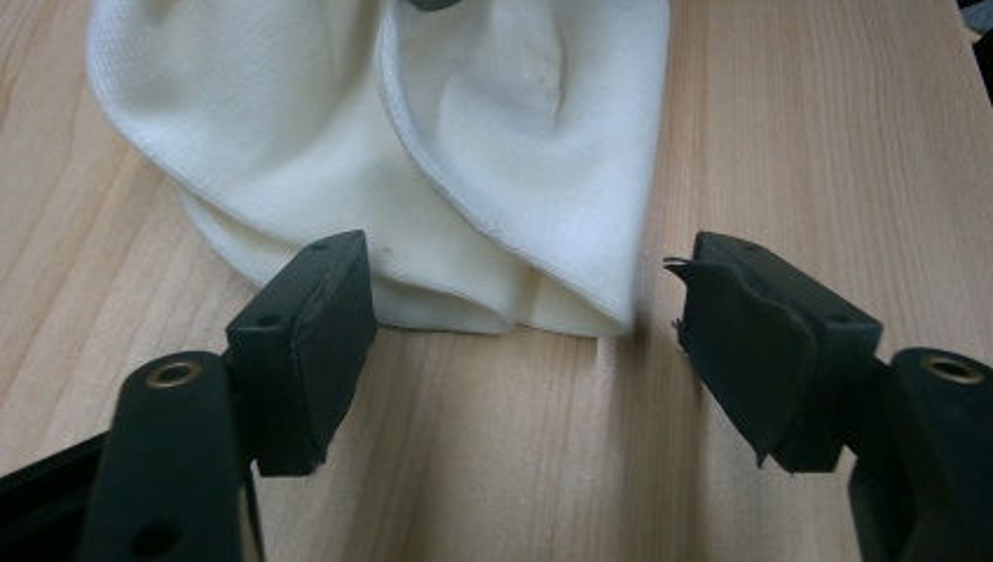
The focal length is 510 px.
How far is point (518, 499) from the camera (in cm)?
9.3
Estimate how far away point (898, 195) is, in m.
0.129
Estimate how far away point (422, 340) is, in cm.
10.3
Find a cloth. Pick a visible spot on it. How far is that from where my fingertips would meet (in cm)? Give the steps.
Where the fingertips would meet: pixel (542, 290), depth ≈ 11.2 cm
Cloth: pixel (446, 129), depth ≈ 8.2 cm
Ahead = object depth - fingertip depth = 8.2 - 11.2 = -3.0 cm
Right of the fingertips ≈ -1.8 cm
Down from the fingertips ≈ -2.7 cm
Total distance = √(ahead² + right² + down²) = √((-3.0)² + (-1.8)² + (-2.7)²) = 4.4 cm
